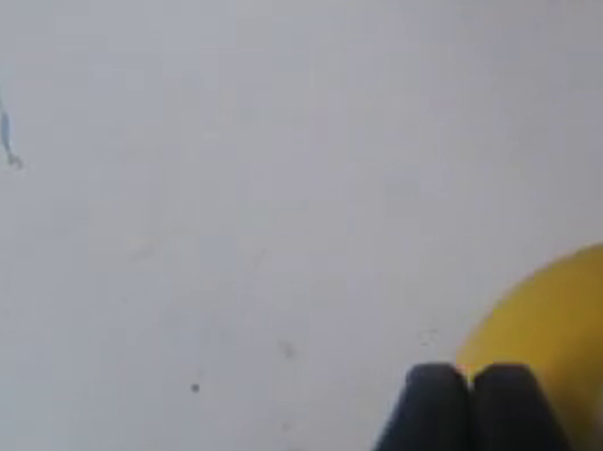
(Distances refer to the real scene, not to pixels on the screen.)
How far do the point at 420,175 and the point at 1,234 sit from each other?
0.09 meters

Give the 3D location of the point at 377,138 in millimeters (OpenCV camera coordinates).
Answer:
(16, -18, 236)

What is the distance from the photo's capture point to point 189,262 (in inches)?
8.95

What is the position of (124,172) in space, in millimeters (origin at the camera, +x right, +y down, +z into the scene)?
(-37, -11, 246)

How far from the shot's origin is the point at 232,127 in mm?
248

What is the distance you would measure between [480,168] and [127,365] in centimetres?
7.7

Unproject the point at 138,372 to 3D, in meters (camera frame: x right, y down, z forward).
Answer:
(-0.029, 0.026, 0.214)

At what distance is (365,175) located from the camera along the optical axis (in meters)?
0.23

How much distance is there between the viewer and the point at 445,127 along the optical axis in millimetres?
234

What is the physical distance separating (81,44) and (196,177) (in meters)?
0.06

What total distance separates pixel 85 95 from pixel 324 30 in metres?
0.06

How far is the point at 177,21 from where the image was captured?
0.27 meters

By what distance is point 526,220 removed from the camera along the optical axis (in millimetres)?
216

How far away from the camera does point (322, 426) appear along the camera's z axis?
0.653ft

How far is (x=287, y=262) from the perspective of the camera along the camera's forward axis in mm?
222

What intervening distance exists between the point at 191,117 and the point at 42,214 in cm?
3.7

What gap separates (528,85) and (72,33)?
0.367ft

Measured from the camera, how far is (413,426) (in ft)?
0.33
